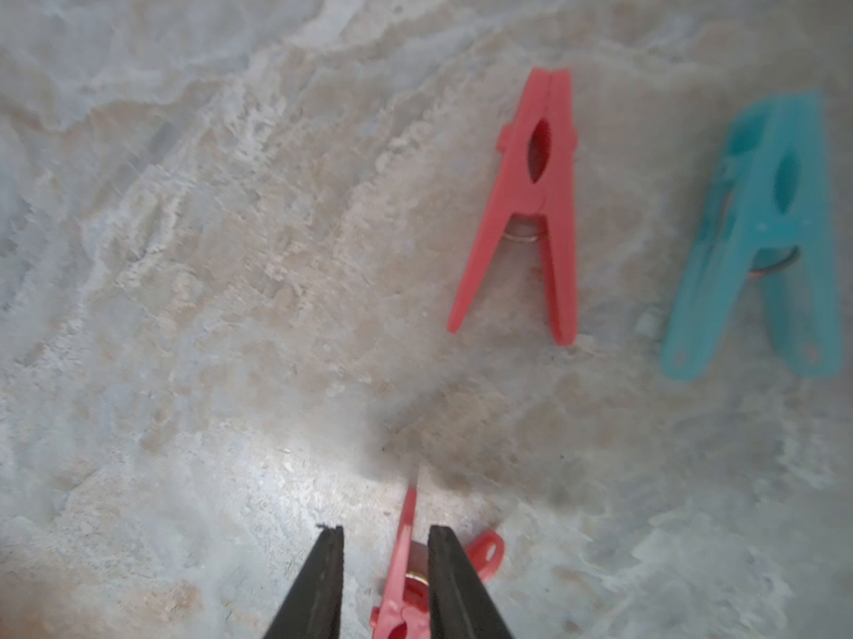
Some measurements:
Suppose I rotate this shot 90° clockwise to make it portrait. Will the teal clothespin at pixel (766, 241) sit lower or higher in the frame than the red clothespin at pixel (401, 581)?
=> Lower.
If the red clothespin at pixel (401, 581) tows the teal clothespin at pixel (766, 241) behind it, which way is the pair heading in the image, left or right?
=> Left.
